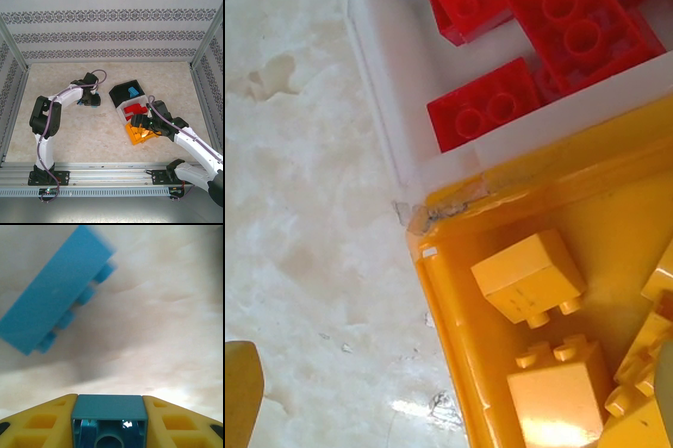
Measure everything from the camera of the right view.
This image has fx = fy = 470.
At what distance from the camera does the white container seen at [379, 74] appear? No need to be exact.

204 millimeters.

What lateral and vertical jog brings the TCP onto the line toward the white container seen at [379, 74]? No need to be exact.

34 millimeters to the left and 28 millimeters up.

